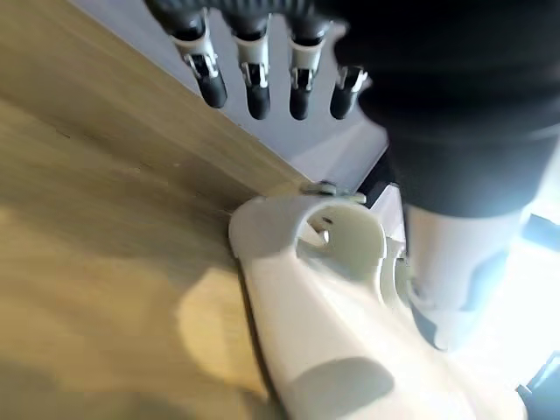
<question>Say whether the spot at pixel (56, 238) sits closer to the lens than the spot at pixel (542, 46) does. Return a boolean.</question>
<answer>False</answer>
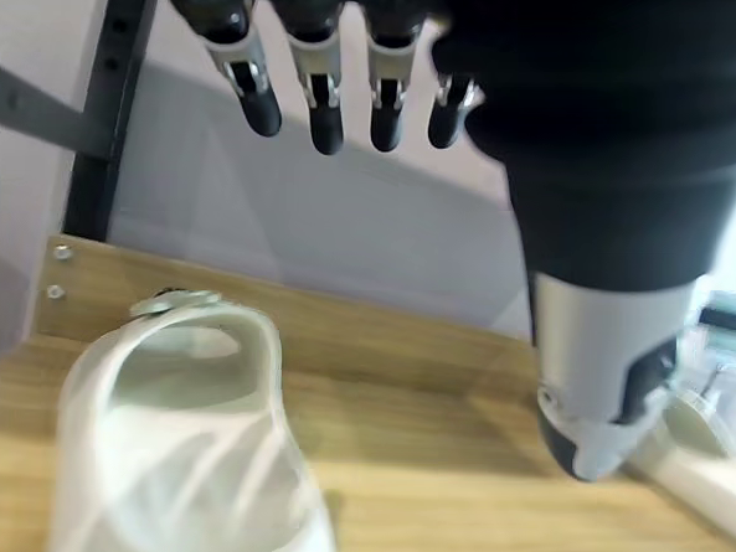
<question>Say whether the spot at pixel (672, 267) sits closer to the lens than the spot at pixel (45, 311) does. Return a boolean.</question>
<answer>True</answer>
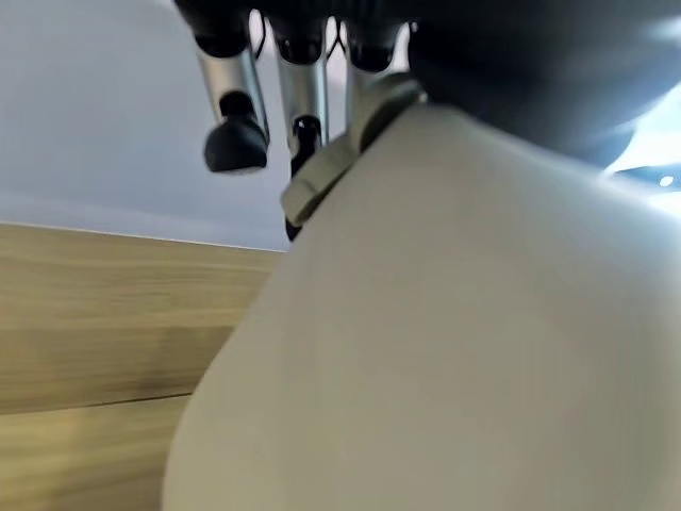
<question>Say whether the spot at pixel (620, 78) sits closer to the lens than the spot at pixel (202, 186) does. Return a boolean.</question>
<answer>True</answer>
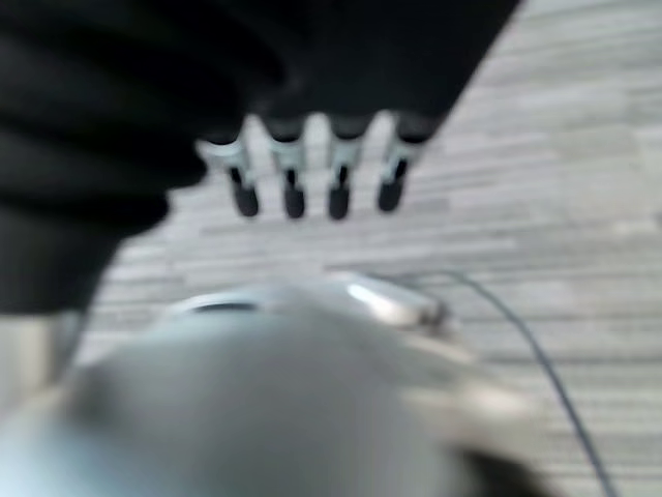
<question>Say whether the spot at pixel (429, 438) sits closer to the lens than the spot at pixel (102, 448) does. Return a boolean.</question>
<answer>False</answer>
